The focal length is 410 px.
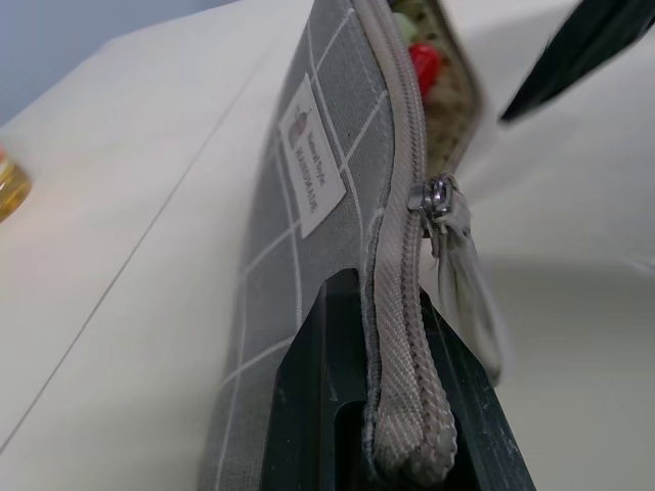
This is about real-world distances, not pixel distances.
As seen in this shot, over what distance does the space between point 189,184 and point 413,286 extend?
25.2 centimetres

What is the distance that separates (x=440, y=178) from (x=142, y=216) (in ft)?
0.823

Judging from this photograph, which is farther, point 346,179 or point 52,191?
point 52,191

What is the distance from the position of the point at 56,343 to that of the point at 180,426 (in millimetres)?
113

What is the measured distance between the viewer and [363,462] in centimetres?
5.9

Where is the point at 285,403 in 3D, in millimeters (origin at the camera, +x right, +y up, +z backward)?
(-7, -24, -63)

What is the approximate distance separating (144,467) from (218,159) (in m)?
0.211

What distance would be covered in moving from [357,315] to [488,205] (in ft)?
0.443

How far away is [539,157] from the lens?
0.633 ft

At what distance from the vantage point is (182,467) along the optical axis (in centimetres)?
14.5

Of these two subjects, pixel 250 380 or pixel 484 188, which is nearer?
pixel 250 380

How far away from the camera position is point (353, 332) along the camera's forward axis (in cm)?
7.0

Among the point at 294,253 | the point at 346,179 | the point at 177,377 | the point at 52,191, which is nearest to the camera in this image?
the point at 346,179

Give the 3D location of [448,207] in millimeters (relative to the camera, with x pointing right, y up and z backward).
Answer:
(23, 8, -77)

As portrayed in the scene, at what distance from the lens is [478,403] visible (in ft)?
0.199

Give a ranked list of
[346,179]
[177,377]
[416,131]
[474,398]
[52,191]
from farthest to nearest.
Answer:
[52,191]
[177,377]
[346,179]
[416,131]
[474,398]

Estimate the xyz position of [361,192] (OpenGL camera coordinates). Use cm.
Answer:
(0.9, 1.4, -10.3)

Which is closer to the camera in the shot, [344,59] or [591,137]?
[344,59]

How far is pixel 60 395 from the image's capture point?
0.196m

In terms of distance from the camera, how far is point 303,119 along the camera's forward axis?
0.489 feet

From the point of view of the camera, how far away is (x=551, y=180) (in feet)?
0.598

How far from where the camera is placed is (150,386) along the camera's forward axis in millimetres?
179

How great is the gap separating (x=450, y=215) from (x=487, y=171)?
0.444 ft
